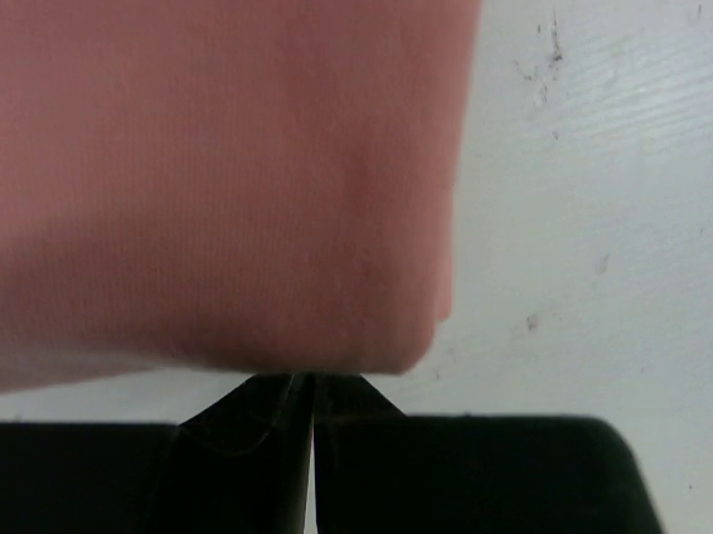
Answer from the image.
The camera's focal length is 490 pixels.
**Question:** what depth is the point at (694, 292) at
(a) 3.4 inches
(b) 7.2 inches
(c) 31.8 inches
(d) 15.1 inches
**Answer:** b

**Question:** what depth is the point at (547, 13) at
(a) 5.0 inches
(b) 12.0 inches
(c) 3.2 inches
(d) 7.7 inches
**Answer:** a

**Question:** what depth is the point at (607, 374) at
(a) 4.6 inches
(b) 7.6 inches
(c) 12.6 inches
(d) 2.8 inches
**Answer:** b

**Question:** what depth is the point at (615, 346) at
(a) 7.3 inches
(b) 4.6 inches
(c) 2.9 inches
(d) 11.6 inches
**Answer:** a

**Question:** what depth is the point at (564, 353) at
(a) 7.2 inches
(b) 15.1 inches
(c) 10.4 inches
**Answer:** a

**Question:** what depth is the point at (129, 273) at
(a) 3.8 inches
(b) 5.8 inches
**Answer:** a

